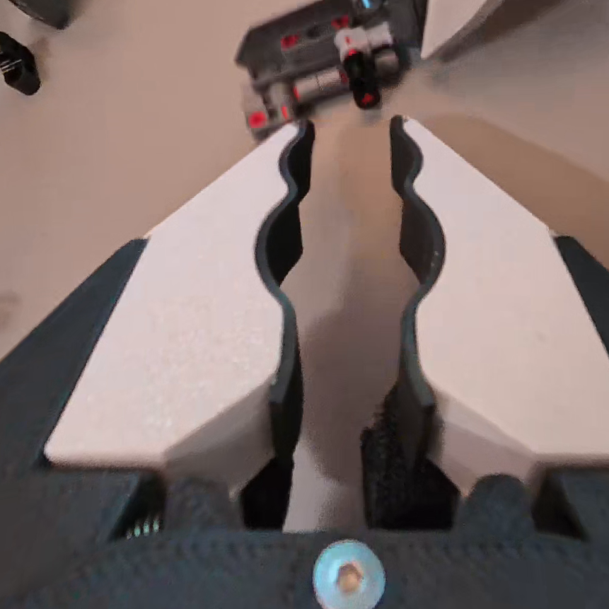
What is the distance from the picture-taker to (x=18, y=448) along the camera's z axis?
0.235 ft

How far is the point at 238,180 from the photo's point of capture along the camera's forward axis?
0.107 metres

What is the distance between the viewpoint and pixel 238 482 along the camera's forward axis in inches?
3.14

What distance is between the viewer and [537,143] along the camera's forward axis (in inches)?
5.95

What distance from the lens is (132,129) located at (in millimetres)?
180

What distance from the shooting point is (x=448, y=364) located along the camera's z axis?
0.245ft

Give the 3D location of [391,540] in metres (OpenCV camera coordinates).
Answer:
(0.008, 0.020, 0.057)

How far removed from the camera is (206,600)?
55 mm

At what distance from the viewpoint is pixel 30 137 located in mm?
188

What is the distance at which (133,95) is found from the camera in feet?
0.590
